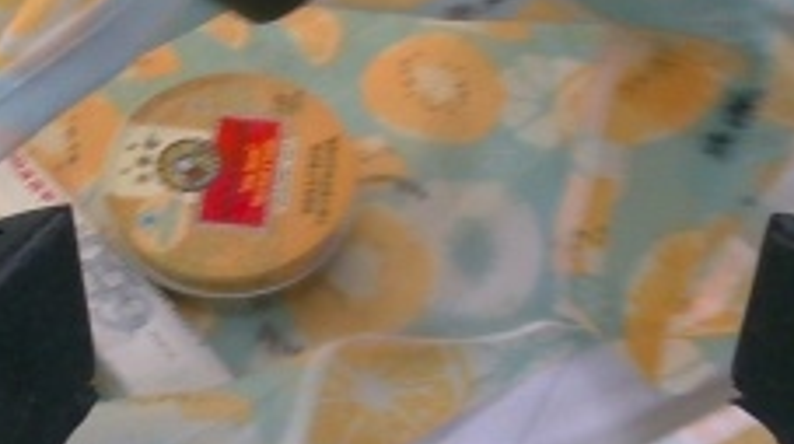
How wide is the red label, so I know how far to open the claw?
1.6 centimeters
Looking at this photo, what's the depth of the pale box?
20.8 centimeters
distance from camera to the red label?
21.2 centimeters
